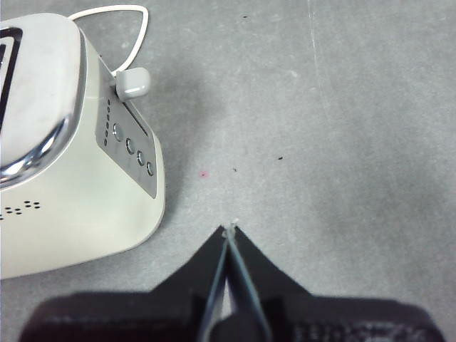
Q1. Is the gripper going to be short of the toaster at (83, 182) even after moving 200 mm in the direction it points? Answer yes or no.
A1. No

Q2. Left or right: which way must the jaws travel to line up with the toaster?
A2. Left

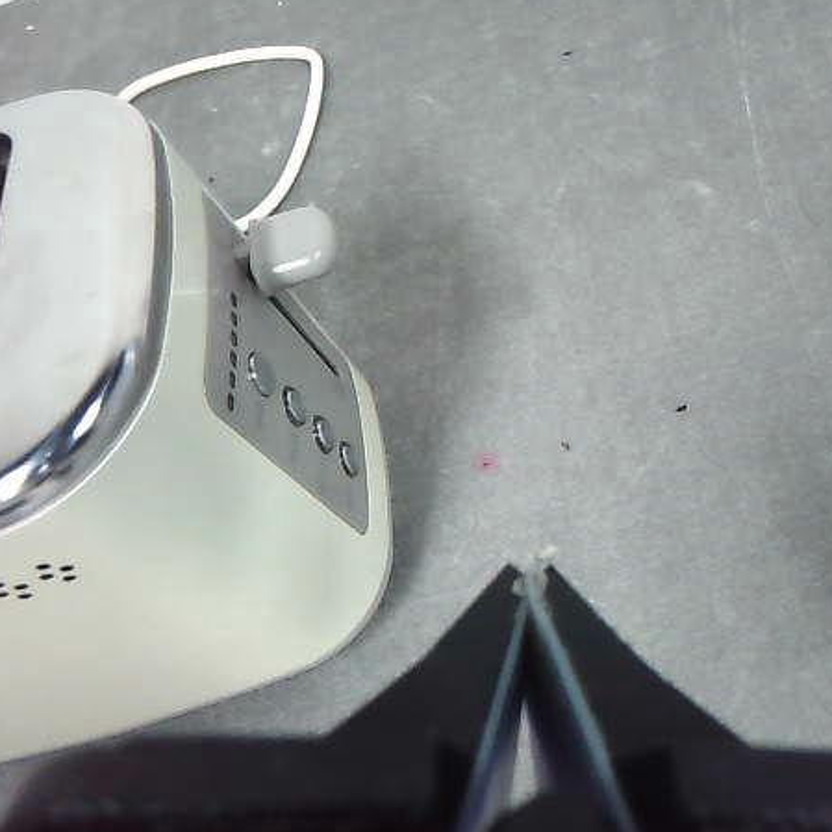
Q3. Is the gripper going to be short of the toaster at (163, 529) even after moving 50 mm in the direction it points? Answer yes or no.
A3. Yes

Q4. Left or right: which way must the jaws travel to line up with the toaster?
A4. Left

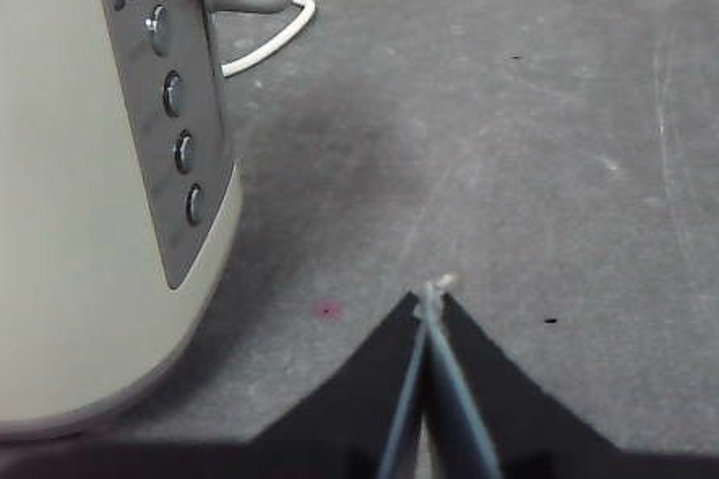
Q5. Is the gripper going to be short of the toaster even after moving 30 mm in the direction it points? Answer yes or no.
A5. Yes

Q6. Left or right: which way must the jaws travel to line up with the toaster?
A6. Left

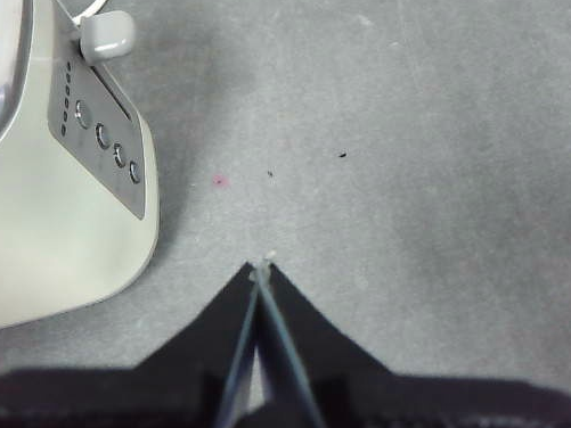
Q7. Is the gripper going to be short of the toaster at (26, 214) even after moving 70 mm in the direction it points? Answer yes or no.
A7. Yes

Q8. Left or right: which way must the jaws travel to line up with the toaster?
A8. Left

